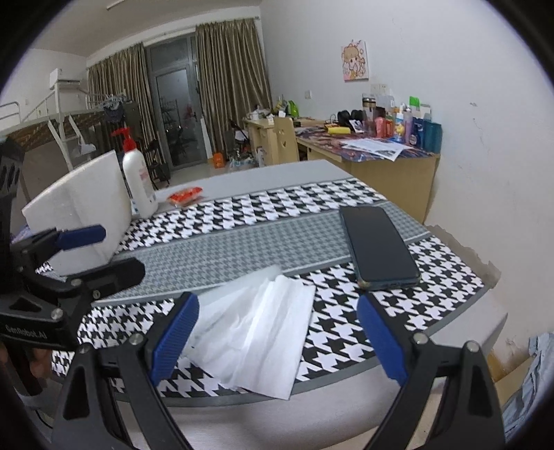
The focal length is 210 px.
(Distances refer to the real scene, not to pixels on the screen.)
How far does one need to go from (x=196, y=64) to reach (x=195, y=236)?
3878mm

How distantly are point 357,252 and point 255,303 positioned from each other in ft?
0.41

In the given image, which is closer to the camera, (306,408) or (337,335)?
(306,408)

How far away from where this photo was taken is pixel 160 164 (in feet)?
9.09

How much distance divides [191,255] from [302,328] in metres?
0.18

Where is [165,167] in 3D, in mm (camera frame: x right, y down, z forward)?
(-1801, -1103, 2952)

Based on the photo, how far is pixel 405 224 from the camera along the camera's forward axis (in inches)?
11.13

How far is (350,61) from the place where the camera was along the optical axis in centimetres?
100.9

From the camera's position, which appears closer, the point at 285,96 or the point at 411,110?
the point at 411,110

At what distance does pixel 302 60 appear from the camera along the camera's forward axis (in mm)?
1618

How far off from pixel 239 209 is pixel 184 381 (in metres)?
0.28

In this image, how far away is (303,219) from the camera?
0.32m

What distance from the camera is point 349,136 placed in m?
0.88

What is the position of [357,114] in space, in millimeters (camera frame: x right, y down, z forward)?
(469, -711, 1032)

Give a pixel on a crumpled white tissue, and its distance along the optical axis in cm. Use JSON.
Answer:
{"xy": [256, 332], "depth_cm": 15.4}

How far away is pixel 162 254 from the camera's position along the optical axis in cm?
27.5

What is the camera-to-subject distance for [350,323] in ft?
0.56

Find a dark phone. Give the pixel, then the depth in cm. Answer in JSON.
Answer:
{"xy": [377, 246], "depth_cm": 23.1}

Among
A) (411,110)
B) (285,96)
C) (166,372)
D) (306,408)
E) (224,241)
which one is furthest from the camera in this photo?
(285,96)
